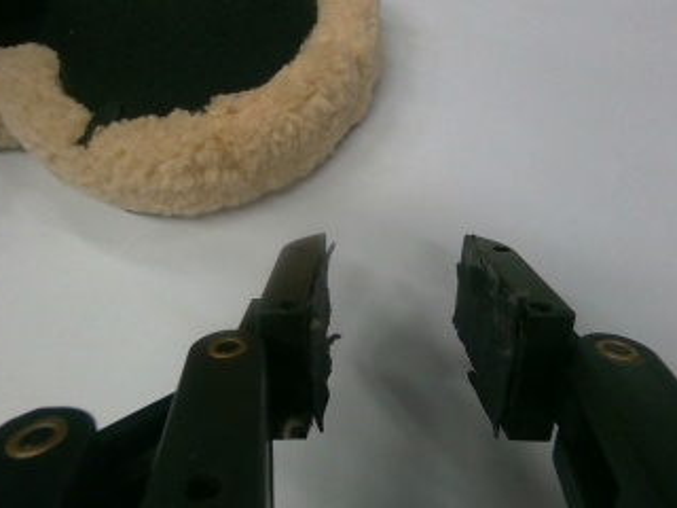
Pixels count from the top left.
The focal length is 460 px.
The distance between the camera and the mat at (x=216, y=159) comes out to 128 mm.
The distance between the camera and pixel (x=504, y=269) comes out to 81 mm.
The distance between the camera and pixel (x=136, y=151) comes out to 128 mm.
The distance between the camera and pixel (x=246, y=267) comes out to 139 mm.
The distance between the camera and pixel (x=413, y=473) comes out to 106 mm.
The distance between the camera and pixel (x=161, y=382) comes out to 125 mm.
The scene depth at pixel (x=413, y=172) is 149 mm.
